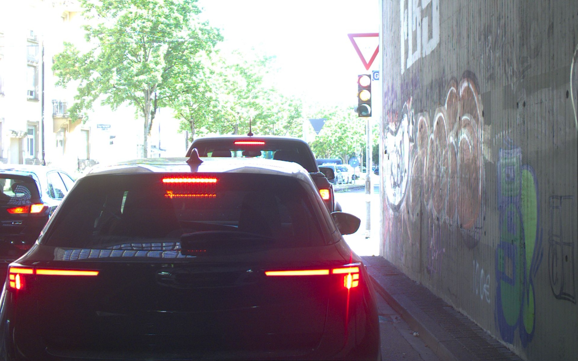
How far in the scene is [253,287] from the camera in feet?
14.3

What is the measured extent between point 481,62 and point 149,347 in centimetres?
559

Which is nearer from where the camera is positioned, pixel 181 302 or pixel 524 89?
pixel 181 302

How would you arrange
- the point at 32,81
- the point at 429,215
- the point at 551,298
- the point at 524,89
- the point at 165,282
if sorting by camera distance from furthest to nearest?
the point at 32,81, the point at 429,215, the point at 524,89, the point at 551,298, the point at 165,282

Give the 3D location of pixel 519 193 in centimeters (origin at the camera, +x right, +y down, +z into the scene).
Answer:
(172, 12, 764)

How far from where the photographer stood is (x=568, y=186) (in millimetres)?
6423

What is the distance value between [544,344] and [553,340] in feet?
0.64

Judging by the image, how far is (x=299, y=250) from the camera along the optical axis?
443 centimetres

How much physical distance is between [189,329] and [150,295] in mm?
215

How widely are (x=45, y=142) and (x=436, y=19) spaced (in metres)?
51.2

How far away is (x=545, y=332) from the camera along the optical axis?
6.99 meters

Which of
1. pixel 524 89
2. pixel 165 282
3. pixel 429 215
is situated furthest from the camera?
pixel 429 215

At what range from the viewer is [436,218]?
11449 millimetres

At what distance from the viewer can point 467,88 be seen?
9.67 metres

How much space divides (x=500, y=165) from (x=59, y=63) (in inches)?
2190

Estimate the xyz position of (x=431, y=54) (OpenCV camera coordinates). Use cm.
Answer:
(163, -137, 1165)

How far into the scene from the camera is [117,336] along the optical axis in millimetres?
4272

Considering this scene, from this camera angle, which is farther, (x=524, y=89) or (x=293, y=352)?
(x=524, y=89)

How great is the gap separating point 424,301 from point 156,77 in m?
43.7

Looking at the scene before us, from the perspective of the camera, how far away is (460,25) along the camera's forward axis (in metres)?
9.97

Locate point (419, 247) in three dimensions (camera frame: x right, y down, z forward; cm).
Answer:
(163, 86, 1267)

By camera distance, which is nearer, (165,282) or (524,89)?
(165,282)

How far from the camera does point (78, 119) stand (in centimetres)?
6403
